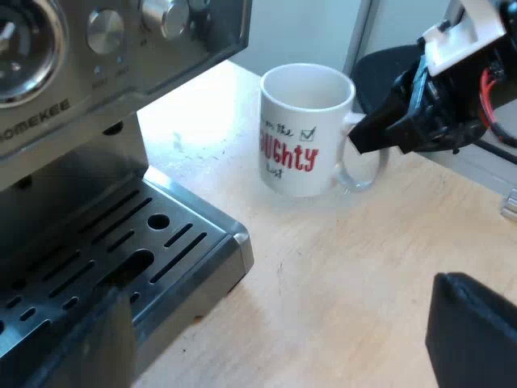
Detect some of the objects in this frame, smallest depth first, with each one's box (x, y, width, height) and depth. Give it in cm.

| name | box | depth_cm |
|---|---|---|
| white mug | [259, 64, 130, 133] | 39.2 |
| silver espresso machine | [0, 0, 254, 387] | 39.2 |

